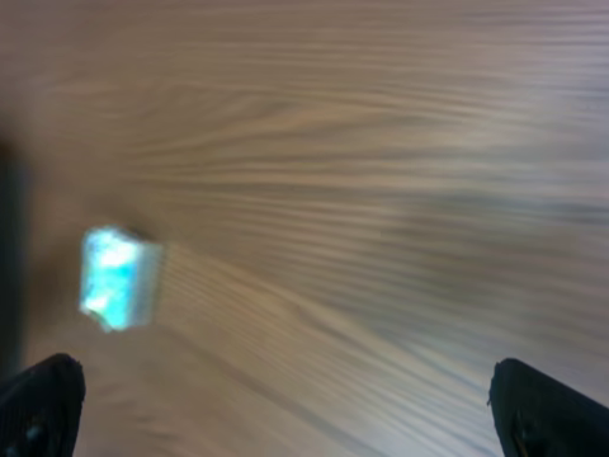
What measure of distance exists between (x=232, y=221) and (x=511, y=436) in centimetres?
22.7

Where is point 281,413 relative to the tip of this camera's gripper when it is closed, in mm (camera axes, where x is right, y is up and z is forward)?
(-14, -91, 185)

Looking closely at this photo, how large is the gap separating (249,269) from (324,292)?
60 mm

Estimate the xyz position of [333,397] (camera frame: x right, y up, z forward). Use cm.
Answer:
(1.8, -10.5, 25.6)

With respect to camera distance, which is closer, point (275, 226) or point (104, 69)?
point (275, 226)

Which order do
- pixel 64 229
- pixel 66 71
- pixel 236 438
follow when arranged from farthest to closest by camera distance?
pixel 64 229 → pixel 66 71 → pixel 236 438

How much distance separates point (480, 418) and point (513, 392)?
5.63 inches

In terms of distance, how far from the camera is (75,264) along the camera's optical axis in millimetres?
407

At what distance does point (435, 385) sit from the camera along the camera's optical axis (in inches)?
8.70

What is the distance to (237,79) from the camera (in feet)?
0.91

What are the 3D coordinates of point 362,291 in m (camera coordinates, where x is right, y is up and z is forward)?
(0.033, -0.036, 0.240)

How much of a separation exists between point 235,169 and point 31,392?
0.22 metres

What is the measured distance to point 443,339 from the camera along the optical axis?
0.712ft

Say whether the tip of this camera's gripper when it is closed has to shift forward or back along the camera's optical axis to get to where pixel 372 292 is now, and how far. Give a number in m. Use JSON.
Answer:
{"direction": "forward", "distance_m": 0.142}

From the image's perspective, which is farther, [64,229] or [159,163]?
[64,229]

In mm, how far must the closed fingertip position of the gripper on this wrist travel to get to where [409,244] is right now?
143

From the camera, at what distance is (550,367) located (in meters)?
0.19

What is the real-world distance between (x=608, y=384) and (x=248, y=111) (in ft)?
0.80

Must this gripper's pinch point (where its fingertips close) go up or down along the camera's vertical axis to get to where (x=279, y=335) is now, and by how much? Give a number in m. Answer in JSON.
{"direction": "down", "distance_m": 0.037}

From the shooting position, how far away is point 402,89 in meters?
0.22

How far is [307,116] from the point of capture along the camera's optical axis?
0.820 feet

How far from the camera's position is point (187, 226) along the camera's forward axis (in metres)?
0.31

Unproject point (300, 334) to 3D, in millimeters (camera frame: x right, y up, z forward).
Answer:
(-3, -68, 266)

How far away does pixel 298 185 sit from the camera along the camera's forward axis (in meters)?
0.26

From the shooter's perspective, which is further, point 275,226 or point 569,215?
point 275,226

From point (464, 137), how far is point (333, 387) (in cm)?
16.4

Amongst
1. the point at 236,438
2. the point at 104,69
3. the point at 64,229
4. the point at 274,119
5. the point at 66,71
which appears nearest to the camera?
the point at 274,119
